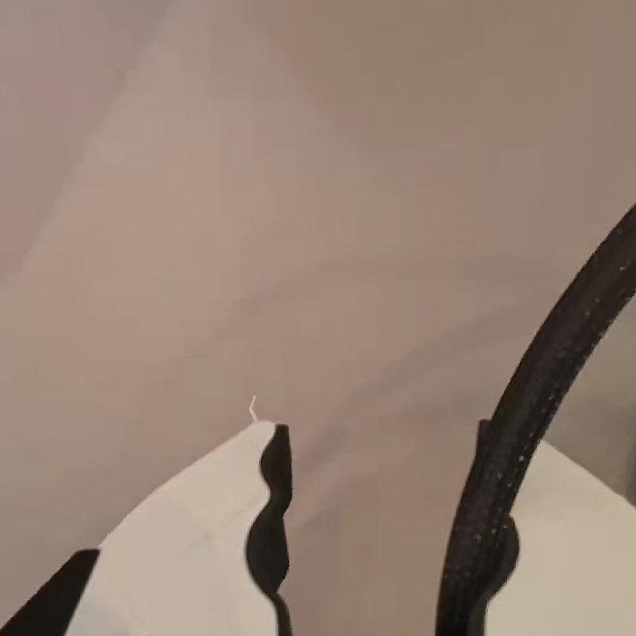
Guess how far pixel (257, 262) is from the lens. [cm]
The range from the camera to pixel (257, 262) is 20.9cm.
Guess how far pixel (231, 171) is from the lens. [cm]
The range from the camera to pixel (231, 171) is 21.0cm.
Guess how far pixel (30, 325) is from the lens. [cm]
The range from the camera to pixel (30, 325) is 23.1cm.
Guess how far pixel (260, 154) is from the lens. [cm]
The range from the camera to pixel (260, 154) is 20.8cm.
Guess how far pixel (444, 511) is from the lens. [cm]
The range from the camera to pixel (444, 511) is 19.5cm.
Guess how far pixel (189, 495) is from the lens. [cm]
The range from the camera to pixel (189, 495) is 10.2cm.
